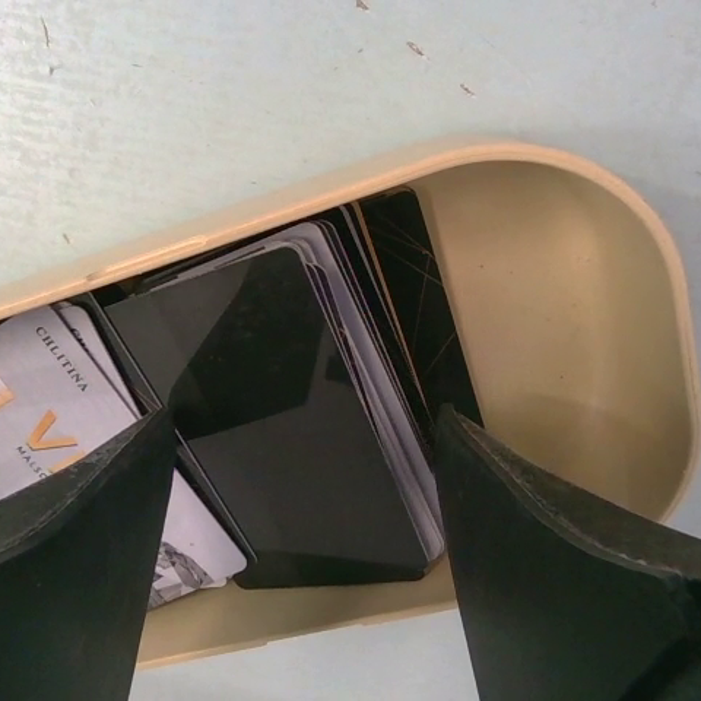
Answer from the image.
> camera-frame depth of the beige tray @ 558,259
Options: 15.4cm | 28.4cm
15.4cm
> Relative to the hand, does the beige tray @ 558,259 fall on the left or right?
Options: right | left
right
